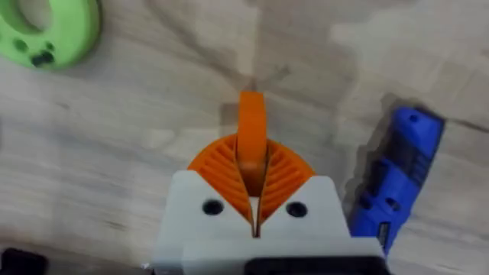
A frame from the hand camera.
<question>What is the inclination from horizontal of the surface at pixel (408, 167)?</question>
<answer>13°</answer>
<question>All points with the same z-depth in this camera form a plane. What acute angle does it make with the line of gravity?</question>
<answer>64°</answer>
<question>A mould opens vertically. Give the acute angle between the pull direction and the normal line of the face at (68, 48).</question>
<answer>1°</answer>
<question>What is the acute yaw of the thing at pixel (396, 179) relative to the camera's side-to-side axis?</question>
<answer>80°</answer>
